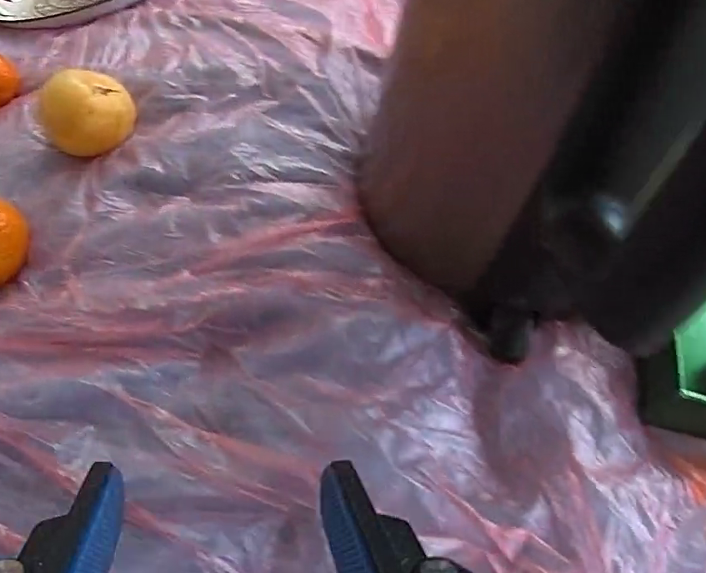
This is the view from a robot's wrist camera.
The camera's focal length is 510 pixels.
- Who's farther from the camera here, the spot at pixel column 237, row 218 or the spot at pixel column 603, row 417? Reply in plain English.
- It would be the spot at pixel column 237, row 218.
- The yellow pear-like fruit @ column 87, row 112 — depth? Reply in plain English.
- Estimated at 22.2 centimetres.
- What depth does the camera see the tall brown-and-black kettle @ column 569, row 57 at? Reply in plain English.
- 13.1 centimetres or so.
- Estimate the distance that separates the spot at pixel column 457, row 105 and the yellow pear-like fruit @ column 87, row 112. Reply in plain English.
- approx 17.6 centimetres
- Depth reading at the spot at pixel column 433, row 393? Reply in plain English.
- Looks like 18.8 centimetres.
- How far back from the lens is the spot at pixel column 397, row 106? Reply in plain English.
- Roughly 20.4 centimetres.
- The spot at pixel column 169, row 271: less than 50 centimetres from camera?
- yes
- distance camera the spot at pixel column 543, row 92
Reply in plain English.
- 14.4 centimetres.
